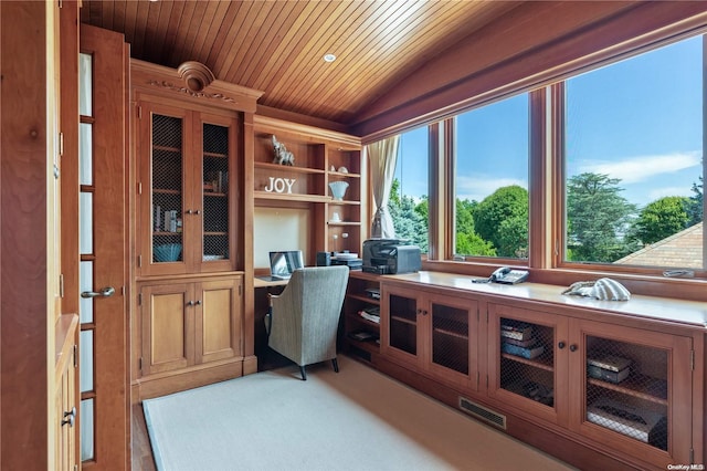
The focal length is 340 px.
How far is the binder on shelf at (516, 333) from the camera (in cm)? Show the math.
Opposite edges: (500, 332), (532, 334)
Actual size: about 20.0 cm
Size in the image = sqrt((532 - 500)^2 + (334 - 332)^2) = 32 px
Depth = focal length * actual size / size in the image = 340 * 20.0 / 32 = 212.5 cm
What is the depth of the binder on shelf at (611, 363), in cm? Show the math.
Opposite edges: (587, 358), (629, 366)
Actual size: about 22.2 cm
Size in the image = sqrt((629 - 587)^2 + (366 - 358)^2) = 43 px
Depth = focal length * actual size / size in the image = 340 * 22.2 / 43 = 175.5 cm
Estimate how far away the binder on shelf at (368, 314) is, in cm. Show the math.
Opposite edges: (357, 313), (379, 313)
Actual size: about 22.3 cm
Size in the image = 379 - 357 = 22 px
Depth = focal length * actual size / size in the image = 340 * 22.3 / 22 = 344.6 cm
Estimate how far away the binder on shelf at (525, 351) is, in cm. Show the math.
Opposite edges: (501, 349), (543, 353)
Actual size: about 26.5 cm
Size in the image = sqrt((543 - 501)^2 + (353 - 349)^2) = 42 px
Depth = focal length * actual size / size in the image = 340 * 26.5 / 42 = 214.5 cm
